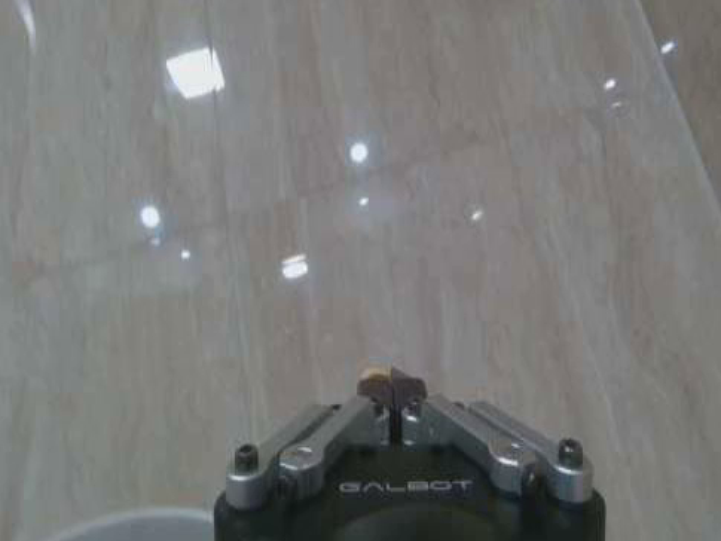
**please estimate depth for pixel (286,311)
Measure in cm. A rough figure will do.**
56 centimeters

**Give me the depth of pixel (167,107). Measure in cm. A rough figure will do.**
63 centimeters

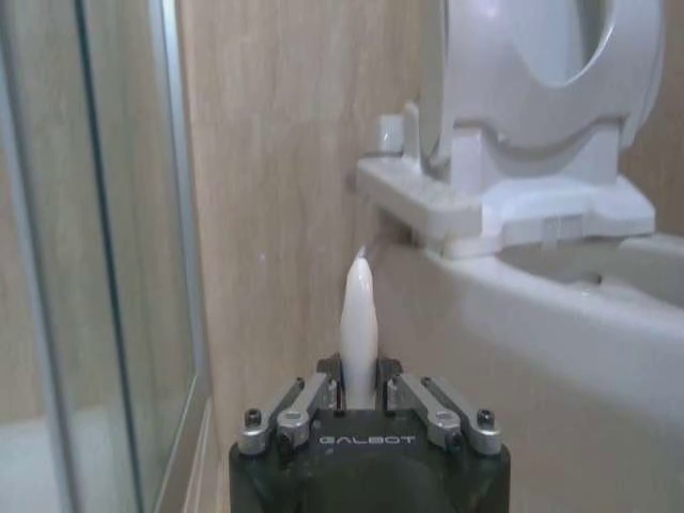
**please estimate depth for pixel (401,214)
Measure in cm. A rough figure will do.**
43 centimeters

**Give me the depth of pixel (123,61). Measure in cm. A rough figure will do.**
54 centimeters

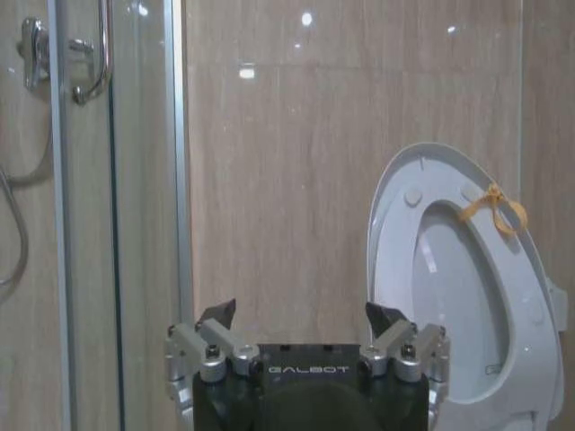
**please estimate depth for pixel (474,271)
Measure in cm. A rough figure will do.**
64 centimeters

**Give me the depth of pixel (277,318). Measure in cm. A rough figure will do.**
87 centimeters

